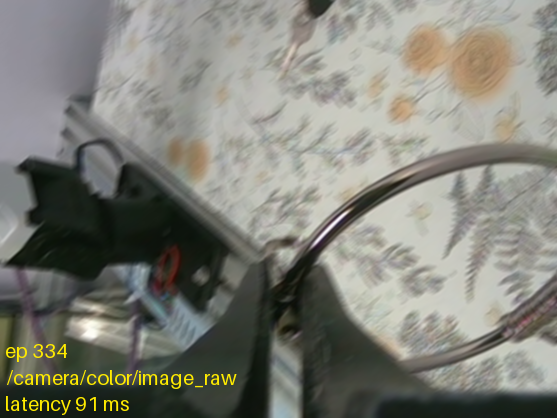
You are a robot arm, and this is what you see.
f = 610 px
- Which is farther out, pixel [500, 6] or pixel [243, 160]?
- pixel [243, 160]
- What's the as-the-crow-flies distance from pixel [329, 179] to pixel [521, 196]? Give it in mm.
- about 143mm
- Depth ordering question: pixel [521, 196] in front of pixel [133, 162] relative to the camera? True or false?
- true
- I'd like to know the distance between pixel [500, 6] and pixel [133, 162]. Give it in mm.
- about 427mm
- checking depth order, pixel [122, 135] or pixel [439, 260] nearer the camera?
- pixel [439, 260]
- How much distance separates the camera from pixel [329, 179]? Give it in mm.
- about 422mm
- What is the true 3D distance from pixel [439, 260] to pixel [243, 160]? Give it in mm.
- about 204mm
